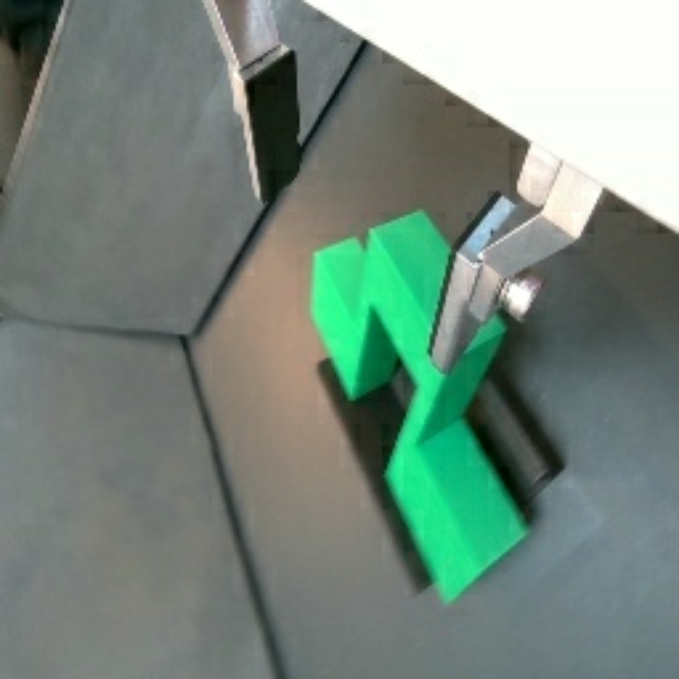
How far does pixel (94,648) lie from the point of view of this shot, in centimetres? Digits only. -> 30.8
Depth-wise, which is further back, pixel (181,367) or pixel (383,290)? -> pixel (181,367)
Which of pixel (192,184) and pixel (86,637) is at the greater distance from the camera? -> pixel (192,184)
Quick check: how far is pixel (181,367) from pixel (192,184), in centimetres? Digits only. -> 13.9
